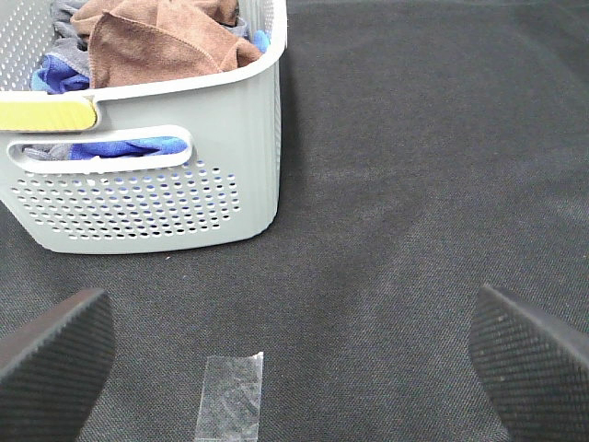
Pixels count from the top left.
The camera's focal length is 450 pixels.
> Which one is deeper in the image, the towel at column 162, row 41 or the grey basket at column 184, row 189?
the towel
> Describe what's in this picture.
A light grey plastic basket holding brown, blue and grey cloths sits on a dark fabric surface, with a strip of clear tape and two ribbed gripper fingers in the foreground.
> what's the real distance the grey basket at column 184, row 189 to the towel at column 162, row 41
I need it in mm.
172 mm
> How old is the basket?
The photo can't show how old the basket is.
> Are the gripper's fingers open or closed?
The gripper's fingers are open, with a wide gap between them.
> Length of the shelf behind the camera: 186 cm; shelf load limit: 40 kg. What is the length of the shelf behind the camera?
The shelf behind the camera is 186 cm long.
